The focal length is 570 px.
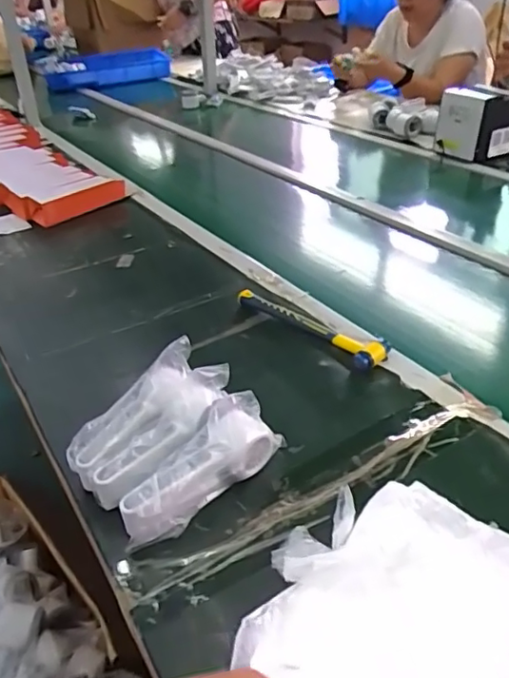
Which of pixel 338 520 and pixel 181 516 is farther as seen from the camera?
pixel 181 516

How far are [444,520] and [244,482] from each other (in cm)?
19.5

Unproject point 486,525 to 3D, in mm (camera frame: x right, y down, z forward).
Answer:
(188, 152, 482)

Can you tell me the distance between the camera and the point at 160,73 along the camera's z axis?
2.432m

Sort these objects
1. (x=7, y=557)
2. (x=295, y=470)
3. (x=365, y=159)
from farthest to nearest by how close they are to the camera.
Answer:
(x=365, y=159), (x=7, y=557), (x=295, y=470)

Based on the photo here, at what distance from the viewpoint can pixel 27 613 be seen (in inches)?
31.79

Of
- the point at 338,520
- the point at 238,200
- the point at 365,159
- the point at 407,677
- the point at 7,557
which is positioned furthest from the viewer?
the point at 365,159

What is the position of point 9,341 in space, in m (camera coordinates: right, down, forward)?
(-0.354, 0.004, 0.807)

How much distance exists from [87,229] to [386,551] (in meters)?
0.905

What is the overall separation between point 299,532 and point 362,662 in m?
0.152

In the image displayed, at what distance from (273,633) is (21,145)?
147.0 centimetres

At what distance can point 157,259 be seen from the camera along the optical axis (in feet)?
3.338

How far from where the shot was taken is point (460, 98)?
4.332 ft

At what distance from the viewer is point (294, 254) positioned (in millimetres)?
1590

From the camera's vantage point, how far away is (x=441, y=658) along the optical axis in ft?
1.286

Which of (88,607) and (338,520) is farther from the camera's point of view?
(88,607)

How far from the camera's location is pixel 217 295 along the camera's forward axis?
0.911 m

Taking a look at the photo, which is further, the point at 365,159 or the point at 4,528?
the point at 365,159

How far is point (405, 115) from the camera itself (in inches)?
62.37

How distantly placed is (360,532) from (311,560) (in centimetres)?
5.5

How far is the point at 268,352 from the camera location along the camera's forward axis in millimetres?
776

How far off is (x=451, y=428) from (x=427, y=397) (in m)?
0.071

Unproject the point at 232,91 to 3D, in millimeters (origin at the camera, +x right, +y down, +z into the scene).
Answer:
(-83, -912, 2093)
